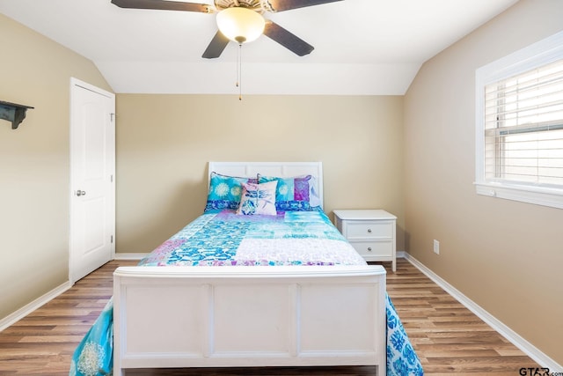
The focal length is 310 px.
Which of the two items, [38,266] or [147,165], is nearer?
[38,266]

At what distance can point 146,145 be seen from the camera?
3.76 meters

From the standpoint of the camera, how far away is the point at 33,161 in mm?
2566

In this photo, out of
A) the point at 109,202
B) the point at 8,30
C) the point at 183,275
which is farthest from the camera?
the point at 109,202

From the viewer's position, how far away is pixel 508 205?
2148 mm

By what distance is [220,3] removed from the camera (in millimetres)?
1712

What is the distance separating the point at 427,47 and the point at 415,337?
2.52 m

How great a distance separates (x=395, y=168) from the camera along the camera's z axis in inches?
153

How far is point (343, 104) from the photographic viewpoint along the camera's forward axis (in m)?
3.81

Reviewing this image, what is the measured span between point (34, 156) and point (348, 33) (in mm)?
2829

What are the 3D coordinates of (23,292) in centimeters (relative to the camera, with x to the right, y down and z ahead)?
(-209, 85, 248)

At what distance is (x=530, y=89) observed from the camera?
6.55 ft

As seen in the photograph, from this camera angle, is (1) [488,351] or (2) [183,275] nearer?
(2) [183,275]

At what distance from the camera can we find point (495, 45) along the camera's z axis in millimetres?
2256

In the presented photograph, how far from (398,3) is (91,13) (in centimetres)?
220

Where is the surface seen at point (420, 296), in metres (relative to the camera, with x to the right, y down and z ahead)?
(1.26, 0.98, 2.77)

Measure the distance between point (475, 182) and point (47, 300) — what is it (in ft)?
12.4

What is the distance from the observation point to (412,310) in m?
2.50

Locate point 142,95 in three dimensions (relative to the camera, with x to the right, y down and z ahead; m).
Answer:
(-1.68, -1.12, 3.73)

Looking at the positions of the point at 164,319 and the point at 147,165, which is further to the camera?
the point at 147,165

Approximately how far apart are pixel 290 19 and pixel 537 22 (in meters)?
1.59

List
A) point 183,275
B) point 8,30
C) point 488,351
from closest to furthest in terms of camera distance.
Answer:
point 183,275 < point 488,351 < point 8,30

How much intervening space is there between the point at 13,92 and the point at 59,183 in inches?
33.3
